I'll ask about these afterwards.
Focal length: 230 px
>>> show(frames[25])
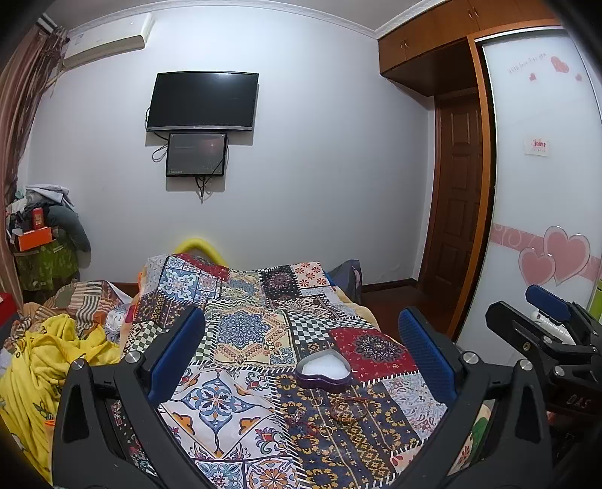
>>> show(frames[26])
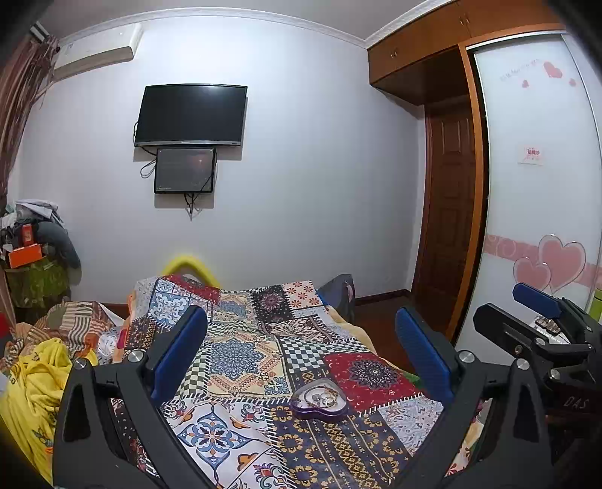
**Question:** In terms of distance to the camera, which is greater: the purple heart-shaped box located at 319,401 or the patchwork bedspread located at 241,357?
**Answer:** the patchwork bedspread

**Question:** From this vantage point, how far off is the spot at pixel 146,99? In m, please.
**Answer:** 1.04 m

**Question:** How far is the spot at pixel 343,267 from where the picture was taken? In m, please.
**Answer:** 1.91 m

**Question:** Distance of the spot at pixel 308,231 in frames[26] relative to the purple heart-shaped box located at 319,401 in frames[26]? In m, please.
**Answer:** 1.43 m

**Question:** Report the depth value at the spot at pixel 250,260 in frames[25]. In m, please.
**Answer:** 1.65 m

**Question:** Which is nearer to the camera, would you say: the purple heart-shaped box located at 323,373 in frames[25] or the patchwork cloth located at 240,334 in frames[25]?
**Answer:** the purple heart-shaped box

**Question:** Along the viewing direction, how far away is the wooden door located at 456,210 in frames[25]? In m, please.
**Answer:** 1.70 m

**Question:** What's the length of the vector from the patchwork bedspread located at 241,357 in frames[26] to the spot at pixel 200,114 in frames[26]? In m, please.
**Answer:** 1.41 m

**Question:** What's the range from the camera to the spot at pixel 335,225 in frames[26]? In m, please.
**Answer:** 1.80 m

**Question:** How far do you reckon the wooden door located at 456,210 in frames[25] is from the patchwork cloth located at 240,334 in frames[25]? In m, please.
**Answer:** 2.01 m

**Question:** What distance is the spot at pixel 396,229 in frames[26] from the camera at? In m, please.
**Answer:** 2.05 m

